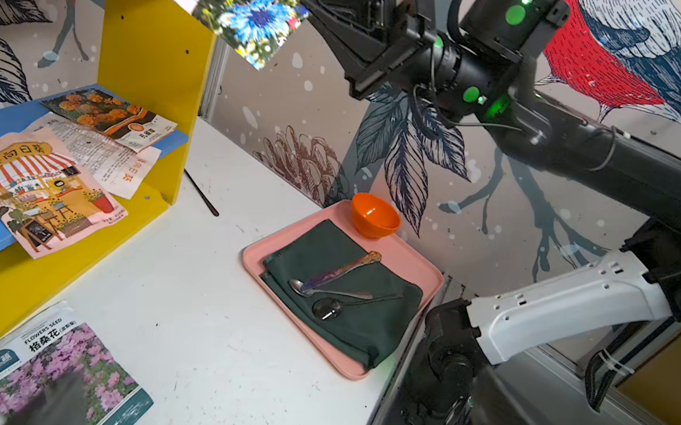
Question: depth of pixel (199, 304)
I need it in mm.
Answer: 576 mm

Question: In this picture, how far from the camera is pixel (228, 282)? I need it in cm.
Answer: 63.2 cm

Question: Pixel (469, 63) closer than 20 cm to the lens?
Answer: no

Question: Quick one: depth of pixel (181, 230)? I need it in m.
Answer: 0.667 m

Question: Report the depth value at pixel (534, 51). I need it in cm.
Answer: 37.4 cm

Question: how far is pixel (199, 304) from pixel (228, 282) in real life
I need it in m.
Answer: 0.066 m

